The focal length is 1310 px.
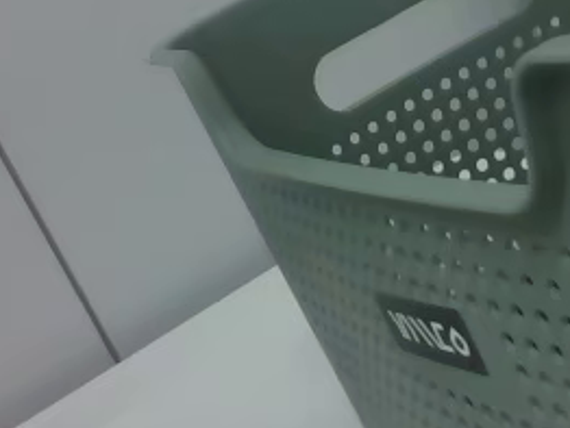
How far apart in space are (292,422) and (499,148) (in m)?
0.162

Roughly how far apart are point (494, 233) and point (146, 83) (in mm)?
523

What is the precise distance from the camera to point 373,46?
860mm

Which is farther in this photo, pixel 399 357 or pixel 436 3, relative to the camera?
pixel 436 3

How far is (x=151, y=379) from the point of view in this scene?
2.485 ft

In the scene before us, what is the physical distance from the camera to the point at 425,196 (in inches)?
12.76

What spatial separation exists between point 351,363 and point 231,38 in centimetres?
13.6

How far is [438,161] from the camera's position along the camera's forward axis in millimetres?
576

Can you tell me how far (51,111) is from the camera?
2.593ft

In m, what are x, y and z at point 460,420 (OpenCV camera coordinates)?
(0.054, 0.063, 0.404)

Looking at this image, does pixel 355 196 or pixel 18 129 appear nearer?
pixel 355 196

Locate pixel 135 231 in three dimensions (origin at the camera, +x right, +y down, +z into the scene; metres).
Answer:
(-0.092, 0.011, 0.822)

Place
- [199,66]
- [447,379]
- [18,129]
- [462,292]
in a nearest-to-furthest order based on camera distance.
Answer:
[462,292], [447,379], [199,66], [18,129]

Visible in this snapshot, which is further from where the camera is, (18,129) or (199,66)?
(18,129)

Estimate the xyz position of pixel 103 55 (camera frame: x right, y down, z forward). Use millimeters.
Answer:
(-109, -96, 798)

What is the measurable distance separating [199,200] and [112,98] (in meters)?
0.085

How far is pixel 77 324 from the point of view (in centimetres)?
81.7

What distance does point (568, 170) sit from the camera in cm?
26.8

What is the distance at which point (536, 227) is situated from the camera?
293 mm

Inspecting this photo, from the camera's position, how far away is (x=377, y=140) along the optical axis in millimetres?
566

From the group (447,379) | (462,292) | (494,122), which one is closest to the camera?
(462,292)

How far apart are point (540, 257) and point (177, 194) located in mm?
543

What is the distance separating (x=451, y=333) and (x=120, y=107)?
469 millimetres
